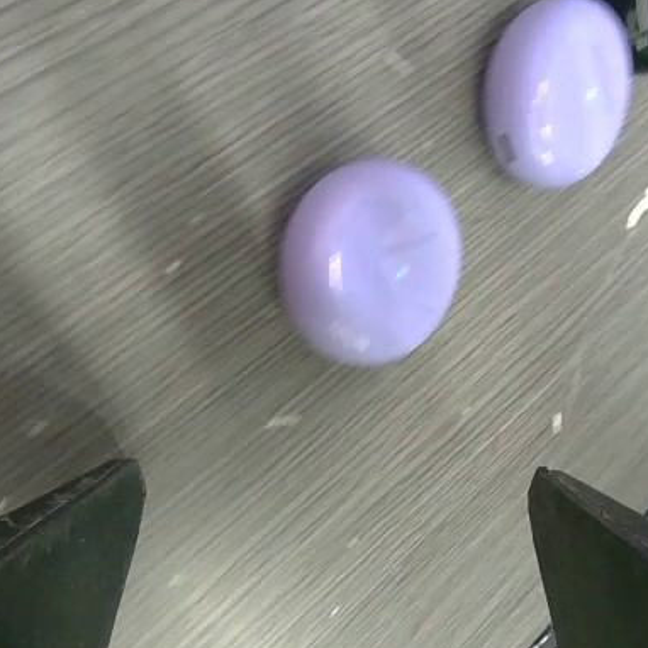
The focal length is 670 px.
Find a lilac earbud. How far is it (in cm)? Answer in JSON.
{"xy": [370, 241], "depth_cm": 15.0}
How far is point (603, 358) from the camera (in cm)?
26.0
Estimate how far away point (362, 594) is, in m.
0.215
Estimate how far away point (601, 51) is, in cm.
17.7
